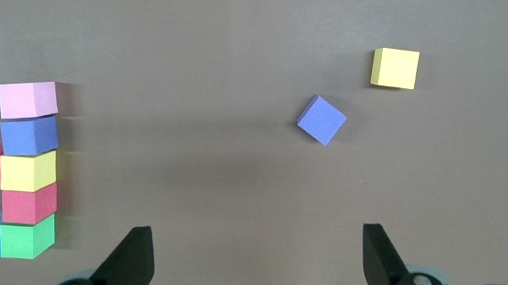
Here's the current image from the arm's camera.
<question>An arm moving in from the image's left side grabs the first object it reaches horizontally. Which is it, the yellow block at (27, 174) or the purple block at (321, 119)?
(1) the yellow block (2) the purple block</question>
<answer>(1) the yellow block</answer>
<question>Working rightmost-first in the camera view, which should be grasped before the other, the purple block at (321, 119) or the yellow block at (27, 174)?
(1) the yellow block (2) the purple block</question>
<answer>(2) the purple block</answer>
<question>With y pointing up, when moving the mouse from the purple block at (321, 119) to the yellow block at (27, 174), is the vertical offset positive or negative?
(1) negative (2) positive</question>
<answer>(1) negative</answer>
